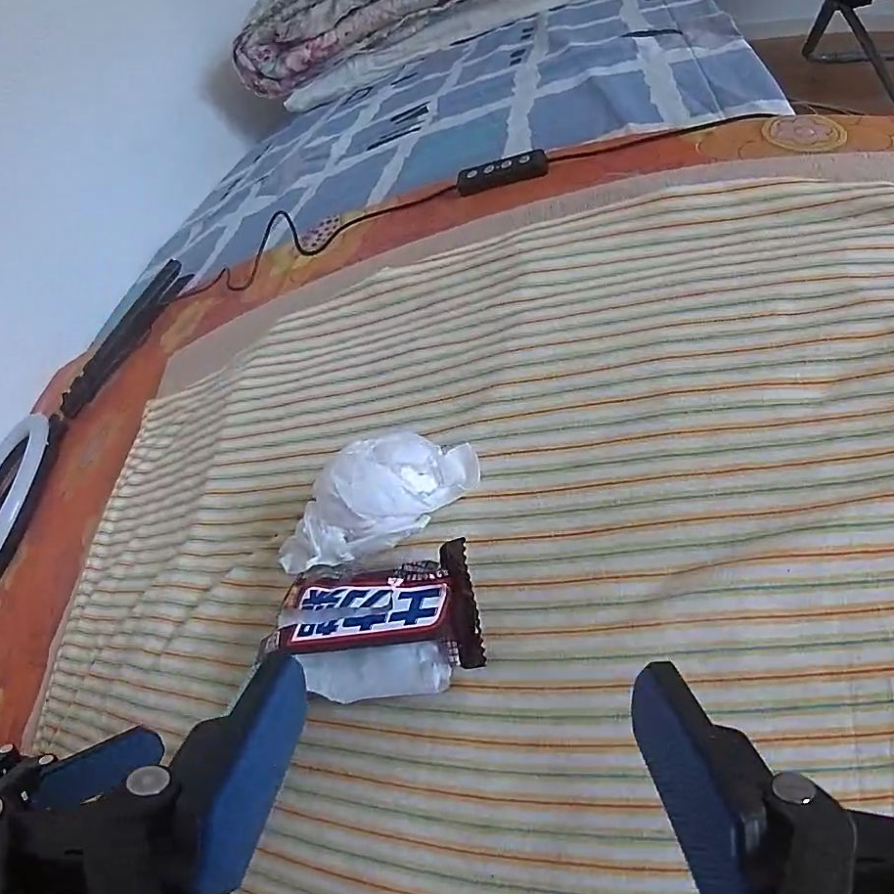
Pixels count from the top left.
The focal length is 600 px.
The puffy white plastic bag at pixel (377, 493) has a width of 1.6 inches.
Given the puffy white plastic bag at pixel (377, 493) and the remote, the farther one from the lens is the remote.
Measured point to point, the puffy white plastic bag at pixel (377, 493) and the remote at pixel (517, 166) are 11.8 inches apart.
